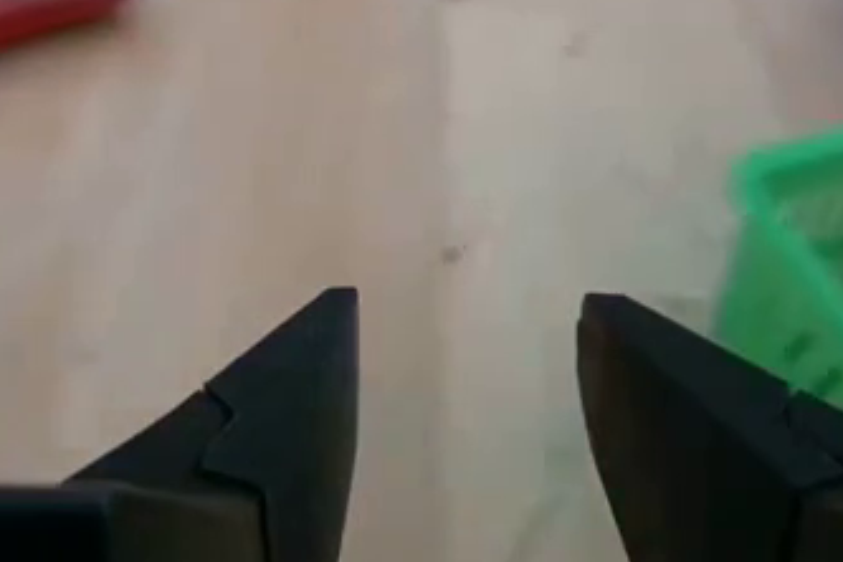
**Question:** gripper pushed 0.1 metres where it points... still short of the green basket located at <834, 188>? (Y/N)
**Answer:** N

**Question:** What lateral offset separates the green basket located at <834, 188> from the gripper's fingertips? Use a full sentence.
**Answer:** The lateral shift required before the jaws line up with the green basket located at <834, 188> is 70 millimetres to the right.

